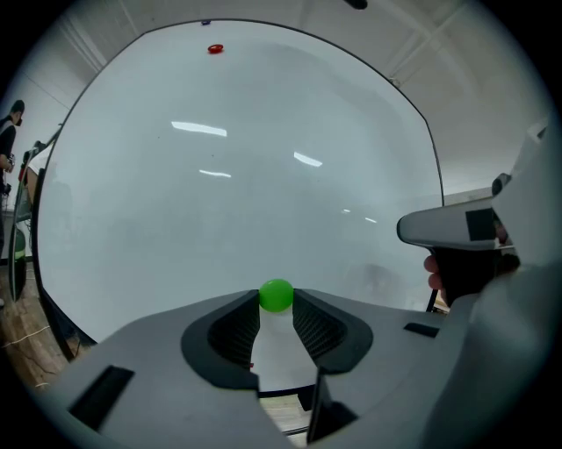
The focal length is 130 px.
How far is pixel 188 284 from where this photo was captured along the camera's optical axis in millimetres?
118

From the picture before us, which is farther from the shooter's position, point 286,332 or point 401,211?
point 401,211

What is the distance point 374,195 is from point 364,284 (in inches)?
5.47

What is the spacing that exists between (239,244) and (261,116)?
0.16 metres

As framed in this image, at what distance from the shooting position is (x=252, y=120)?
137 mm

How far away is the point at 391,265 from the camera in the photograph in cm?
18.9

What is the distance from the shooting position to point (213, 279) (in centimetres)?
12.5

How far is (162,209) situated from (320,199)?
7.01 inches

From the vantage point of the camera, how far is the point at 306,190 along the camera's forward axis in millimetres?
149

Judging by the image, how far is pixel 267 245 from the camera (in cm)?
13.9

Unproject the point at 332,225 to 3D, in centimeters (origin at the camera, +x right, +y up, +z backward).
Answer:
(6.4, -0.3, -15.8)

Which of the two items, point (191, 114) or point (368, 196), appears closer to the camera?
point (191, 114)

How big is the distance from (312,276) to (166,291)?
0.17 meters

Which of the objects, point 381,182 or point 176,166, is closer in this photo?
point 176,166

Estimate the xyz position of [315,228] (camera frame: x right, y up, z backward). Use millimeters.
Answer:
(41, -6, -152)

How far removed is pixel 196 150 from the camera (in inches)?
4.75

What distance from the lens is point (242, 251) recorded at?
0.13 meters

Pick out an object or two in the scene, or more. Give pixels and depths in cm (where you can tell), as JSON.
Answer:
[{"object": "green magnet", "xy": [277, 294], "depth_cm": 11.5}, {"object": "whiteboard", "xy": [262, 158], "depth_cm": 13.8}, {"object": "small red magnet", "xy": [215, 50]}]
